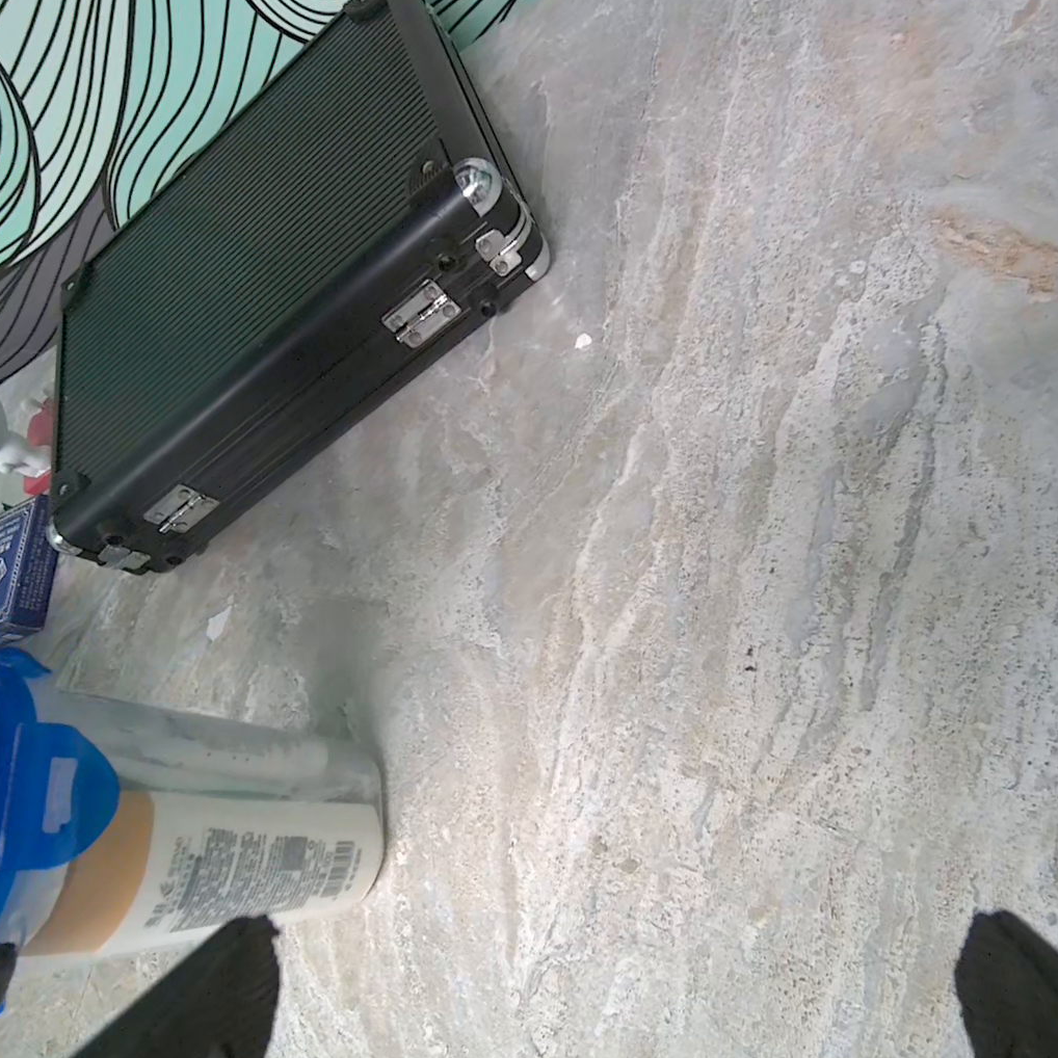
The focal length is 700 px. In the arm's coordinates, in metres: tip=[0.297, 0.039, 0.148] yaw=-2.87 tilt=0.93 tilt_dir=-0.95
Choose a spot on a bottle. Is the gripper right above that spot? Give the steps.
Bottle: pixel (258, 867)
Where the gripper would land: (807, 905)
Offset right in the picture: about -0.173 m
Offset up in the picture: about 0.008 m
Picture right, in the arm's axes = (cos(yaw), sin(yaw)) = (cos(-2.87), sin(-2.87)) = (-0.963, -0.268)
Picture up, in the arm's axes = (-sin(yaw), cos(yaw)) = (0.268, -0.963)
Move = offset right * picture right + offset up * picture up = -0.173 * (-0.963, -0.268) + 0.008 * (0.268, -0.963) = (0.169, 0.039) m
Goal = tip + move = (0.297, 0.039) + (0.169, 0.039) = (0.466, 0.078) m
Distance to move = sqrt(0.169^2 + 0.039^2) = 0.173 m
Lined up (within 0.02 m)? 0.173 >= 0.02, so no
